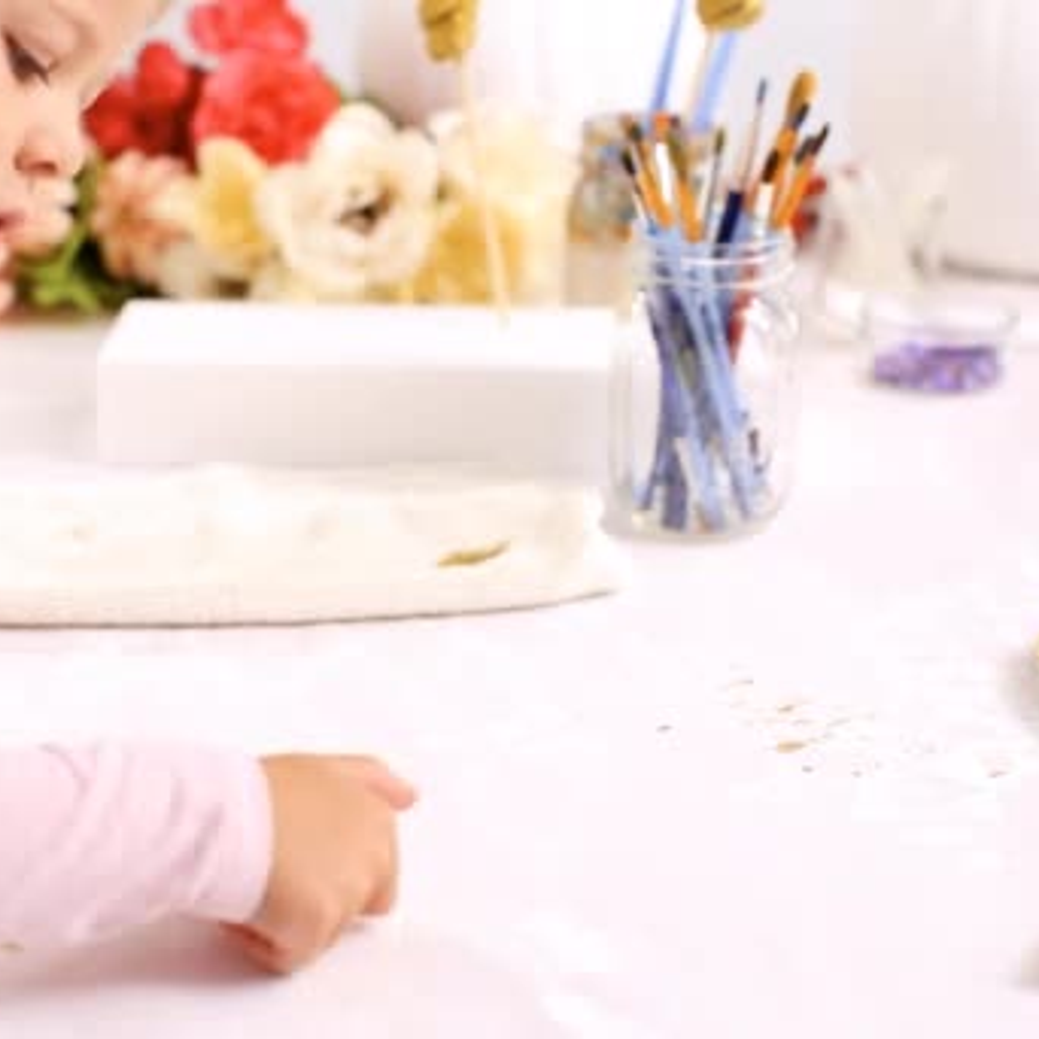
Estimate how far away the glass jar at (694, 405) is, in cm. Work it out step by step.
Edge pixels: (704, 243), (704, 539)
Physical size across the line of sight: about 12.6 cm
Size in pixels = 539 - 243 = 296 px
Focal length: about 2290 px
Depth = focal length * physical size / size in pixels = 2290 * 12.6 / 296 = 97.5 cm
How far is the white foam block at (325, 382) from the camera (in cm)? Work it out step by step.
Edge pixels: (96, 382), (609, 395)
Physical size across the line of sight: about 24.0 cm
Size in pixels = sqrt((609 - 96)^2 + (395 - 382)^2) = 513 px
Depth = focal length * physical size / size in pixels = 2290 * 24.0 / 513 = 107.1 cm
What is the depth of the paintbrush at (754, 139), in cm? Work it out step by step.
Edge pixels: (767, 78), (741, 188)
Physical size across the line of sight: about 4.9 cm
Size in pixels = sqrt((767 - 741)^2 + (188 - 78)^2) = 113 px
Depth = focal length * physical size / size in pixels = 2290 * 4.9 / 113 = 99.3 cm
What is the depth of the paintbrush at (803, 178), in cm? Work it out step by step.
Edge pixels: (822, 124), (781, 230)
Physical size across the line of sight: about 4.9 cm
Size in pixels = sqrt((822 - 781)^2 + (230 - 124)^2) = 114 px
Depth = focal length * physical size / size in pixels = 2290 * 4.9 / 114 = 98.4 cm
